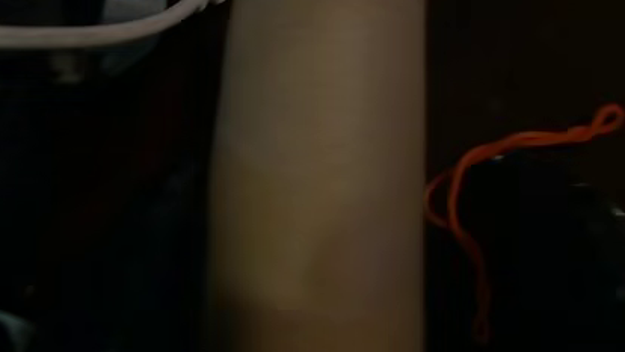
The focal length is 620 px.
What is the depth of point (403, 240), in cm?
8.7
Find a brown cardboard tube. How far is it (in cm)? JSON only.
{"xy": [320, 185], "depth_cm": 8.3}
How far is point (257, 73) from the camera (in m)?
0.094
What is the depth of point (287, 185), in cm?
8.4
